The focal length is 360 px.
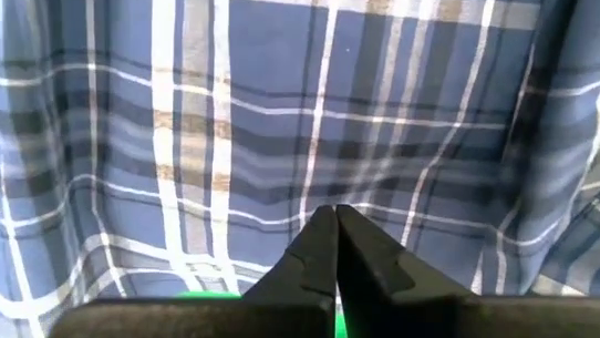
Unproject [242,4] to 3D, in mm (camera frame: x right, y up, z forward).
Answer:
(-19, 56, 121)

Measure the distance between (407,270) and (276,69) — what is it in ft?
0.303

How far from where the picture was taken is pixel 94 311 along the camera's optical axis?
0.034 m

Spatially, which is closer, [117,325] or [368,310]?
[117,325]

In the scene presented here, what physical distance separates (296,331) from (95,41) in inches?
4.84

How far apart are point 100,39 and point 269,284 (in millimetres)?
105

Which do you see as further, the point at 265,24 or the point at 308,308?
the point at 265,24

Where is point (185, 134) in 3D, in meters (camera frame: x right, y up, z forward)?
(-0.046, 0.014, 0.143)

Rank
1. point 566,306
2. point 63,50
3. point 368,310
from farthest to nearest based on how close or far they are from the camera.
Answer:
point 63,50 → point 368,310 → point 566,306

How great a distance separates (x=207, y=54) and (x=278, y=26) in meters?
0.027

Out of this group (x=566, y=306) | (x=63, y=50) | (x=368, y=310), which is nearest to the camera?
(x=566, y=306)

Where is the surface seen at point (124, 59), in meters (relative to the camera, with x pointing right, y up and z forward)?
(-0.061, 0.038, 0.123)

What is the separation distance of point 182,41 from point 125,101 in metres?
0.031

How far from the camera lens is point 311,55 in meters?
0.131

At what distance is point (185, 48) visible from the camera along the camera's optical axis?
12.5 centimetres

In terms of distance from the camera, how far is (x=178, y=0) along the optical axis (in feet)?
0.380

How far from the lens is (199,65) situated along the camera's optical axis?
0.425 ft

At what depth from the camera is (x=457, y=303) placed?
0.134ft

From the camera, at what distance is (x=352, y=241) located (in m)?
0.081

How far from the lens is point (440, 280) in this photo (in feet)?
0.203

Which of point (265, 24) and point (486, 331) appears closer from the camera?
point (486, 331)

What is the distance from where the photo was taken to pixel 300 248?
7.5 cm

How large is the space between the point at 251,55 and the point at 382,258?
91 mm
